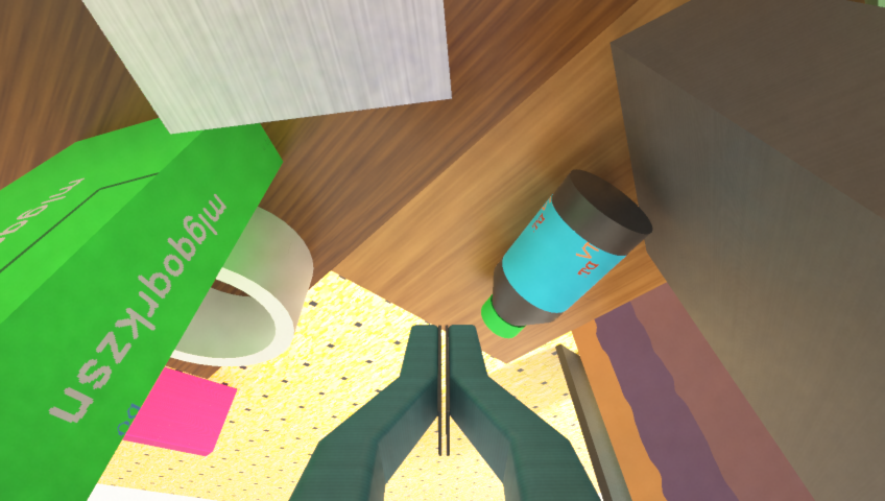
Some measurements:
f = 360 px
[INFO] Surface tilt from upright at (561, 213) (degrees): 17
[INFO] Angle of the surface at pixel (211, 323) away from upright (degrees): 0
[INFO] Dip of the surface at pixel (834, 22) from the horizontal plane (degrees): 90
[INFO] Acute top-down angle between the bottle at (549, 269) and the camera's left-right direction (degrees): 65
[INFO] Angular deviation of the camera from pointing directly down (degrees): 43
